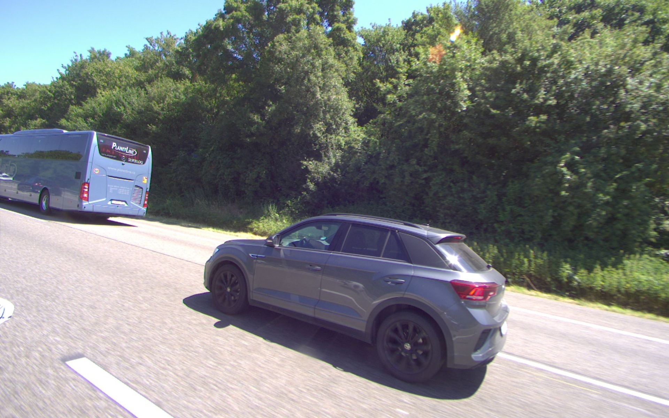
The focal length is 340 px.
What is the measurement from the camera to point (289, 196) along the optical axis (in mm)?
22066

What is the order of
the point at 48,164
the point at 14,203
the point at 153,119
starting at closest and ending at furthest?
the point at 48,164, the point at 14,203, the point at 153,119

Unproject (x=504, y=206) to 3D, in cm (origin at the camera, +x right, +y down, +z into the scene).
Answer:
(730, -51, 1490)

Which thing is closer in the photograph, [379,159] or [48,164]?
[48,164]

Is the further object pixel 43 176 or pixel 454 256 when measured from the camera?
pixel 43 176

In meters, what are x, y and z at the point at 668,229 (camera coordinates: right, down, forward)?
(11.55, 0.38, 11.93)

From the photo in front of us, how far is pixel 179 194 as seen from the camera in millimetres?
26489

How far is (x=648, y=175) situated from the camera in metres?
12.7

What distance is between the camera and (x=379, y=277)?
3559 millimetres

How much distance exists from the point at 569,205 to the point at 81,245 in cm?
1563

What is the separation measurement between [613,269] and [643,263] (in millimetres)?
867

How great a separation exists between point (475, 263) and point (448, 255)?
10.8 inches

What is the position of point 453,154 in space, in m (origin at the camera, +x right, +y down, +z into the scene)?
(5.89, -3.06, 17.16)

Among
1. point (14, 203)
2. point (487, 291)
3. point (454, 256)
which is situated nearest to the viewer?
point (487, 291)

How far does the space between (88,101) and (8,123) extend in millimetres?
26665

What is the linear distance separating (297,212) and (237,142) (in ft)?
25.9

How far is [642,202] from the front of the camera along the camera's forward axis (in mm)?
12137

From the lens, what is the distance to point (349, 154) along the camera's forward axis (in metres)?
19.5

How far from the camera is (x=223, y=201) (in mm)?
24029

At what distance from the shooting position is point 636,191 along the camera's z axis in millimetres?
12221

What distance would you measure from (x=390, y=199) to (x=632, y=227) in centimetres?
969

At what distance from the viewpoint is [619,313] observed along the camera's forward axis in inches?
363
